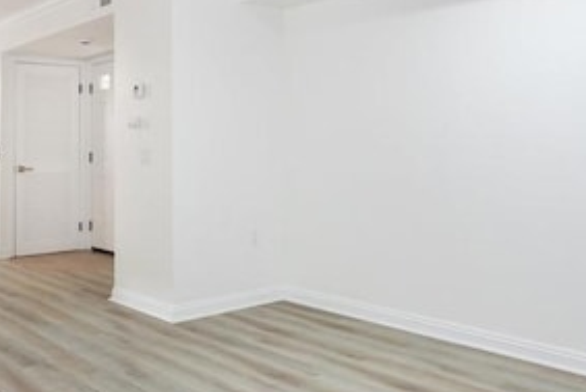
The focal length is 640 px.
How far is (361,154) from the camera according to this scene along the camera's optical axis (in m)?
4.70

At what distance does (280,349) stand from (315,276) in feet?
3.72

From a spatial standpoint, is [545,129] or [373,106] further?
[373,106]

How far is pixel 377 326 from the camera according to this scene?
4569 mm

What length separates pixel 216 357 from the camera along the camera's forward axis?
12.3ft

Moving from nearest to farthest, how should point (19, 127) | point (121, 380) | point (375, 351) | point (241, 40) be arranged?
point (121, 380)
point (375, 351)
point (241, 40)
point (19, 127)

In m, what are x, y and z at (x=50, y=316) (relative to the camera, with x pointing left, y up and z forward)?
(1.77, -0.88, 4.45)

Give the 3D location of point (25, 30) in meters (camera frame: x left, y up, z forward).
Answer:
(2.70, 1.68, 6.02)

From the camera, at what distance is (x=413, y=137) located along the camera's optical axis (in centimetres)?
444

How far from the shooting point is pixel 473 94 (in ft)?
13.7

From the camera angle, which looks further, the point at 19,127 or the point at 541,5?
the point at 19,127

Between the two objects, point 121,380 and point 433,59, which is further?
point 433,59

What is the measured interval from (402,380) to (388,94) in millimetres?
1934

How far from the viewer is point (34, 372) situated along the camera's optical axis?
131 inches

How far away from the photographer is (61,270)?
6.10 m

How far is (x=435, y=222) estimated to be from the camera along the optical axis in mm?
4349

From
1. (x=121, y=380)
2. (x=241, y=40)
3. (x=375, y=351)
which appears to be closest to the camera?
(x=121, y=380)

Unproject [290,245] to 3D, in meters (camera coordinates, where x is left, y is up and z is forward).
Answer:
(0.04, -0.39, 5.19)

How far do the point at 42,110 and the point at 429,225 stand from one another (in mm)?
4686

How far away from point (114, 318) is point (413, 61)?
2712 mm

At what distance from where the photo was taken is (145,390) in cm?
319

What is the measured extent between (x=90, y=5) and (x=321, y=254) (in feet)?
9.25

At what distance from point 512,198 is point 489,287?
55 cm
